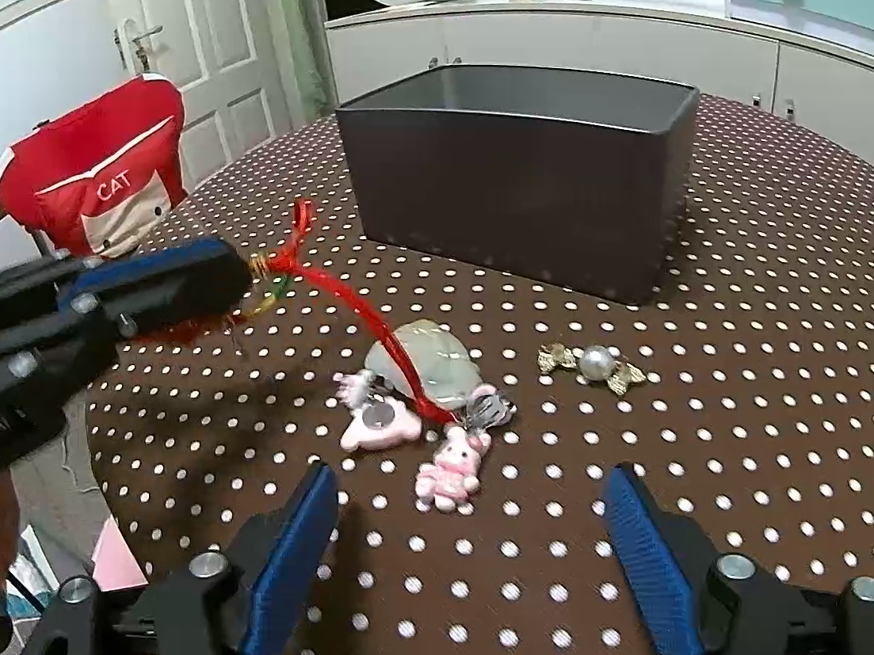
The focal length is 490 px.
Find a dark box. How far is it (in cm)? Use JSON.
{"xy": [543, 174], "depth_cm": 16.2}
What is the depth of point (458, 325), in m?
0.179
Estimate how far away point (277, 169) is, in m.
0.336
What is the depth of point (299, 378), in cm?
16.7
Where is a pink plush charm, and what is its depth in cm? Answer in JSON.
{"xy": [446, 481], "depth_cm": 12.7}
